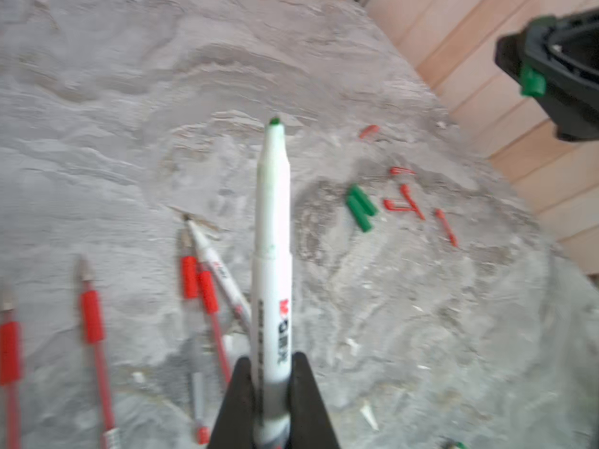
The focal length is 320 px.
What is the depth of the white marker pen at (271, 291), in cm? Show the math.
True span ~ 1.1 cm
Edge pixels: (252, 291), (291, 291)
Span in the image = 291 - 252 = 39 px
Depth = focal length * true span / span in the image = 320 * 1.1 / 39 = 9.0 cm
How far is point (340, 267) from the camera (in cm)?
31.9
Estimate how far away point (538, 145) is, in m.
0.605
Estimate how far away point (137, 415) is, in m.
0.194
